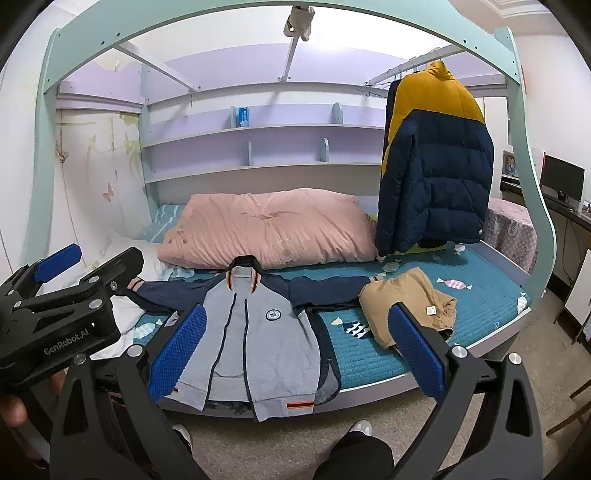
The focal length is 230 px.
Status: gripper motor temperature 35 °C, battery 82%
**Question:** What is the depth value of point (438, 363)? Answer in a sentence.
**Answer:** The camera is 6.9 cm from point (438, 363).

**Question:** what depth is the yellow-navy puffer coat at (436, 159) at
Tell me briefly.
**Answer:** Looks like 71.6 cm.

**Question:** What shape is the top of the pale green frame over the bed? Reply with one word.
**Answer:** Arched

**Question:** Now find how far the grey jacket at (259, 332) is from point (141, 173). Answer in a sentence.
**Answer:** I'd say 129.7 cm.

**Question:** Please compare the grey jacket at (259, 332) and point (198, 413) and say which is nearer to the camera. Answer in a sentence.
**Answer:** It's point (198, 413).

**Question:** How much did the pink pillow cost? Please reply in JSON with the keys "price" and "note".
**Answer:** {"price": null, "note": "The photo can't show what the pillow cost."}

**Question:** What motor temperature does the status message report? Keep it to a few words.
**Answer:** 35 °C

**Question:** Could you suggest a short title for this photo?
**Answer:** Clothes Laid Out on a Bed

